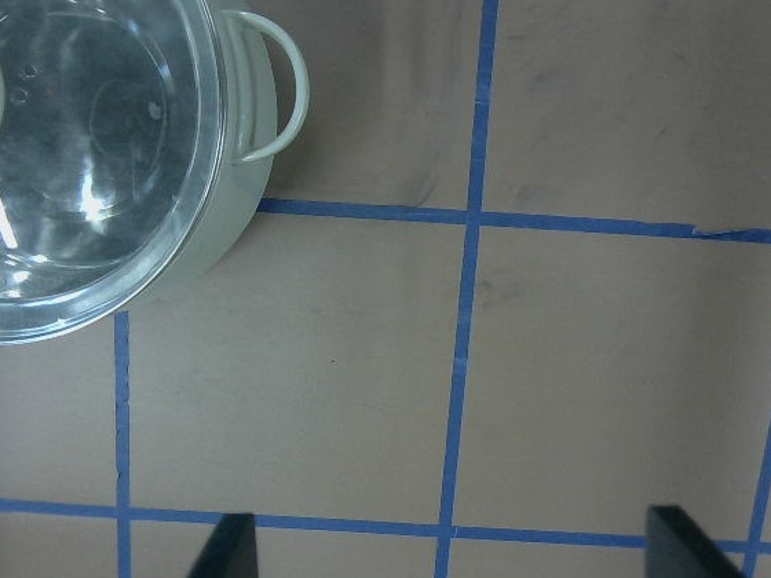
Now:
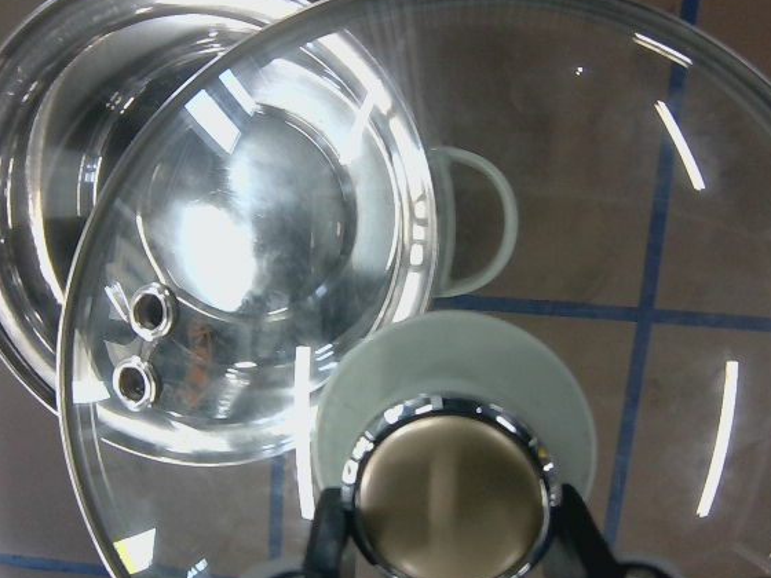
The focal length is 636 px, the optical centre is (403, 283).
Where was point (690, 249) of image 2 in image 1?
[512, 151]
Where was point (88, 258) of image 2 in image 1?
out of view
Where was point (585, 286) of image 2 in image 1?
[416, 190]
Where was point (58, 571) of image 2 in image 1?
out of view
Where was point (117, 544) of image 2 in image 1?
out of view
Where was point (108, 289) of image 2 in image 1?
out of view
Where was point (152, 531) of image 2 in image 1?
out of view
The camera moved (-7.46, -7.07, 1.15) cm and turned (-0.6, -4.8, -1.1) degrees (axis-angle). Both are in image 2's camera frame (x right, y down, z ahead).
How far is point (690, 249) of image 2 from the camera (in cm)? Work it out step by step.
In image 1: (512, 151)
Lens distortion: small
With the camera's turn undone = (512, 151) rotated by (0.6, 4.8, 1.1) degrees = (571, 144)
Disparity in x = 571 - 690 = -119 px
Pixels from centre = 571 - 403 = 168 px
Depth = (focal length * move right - pixels from centre * move ahead) / disparity = (636 * (-7.46) - 168 * 1.15) / (-119) = (-4744.56 - 193.2) / (-119) = -4937.76 / (-119) = 41.5 cm
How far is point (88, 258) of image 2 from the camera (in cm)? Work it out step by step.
In image 1: out of view, so can't triangulate
Depth: about 19.9 cm
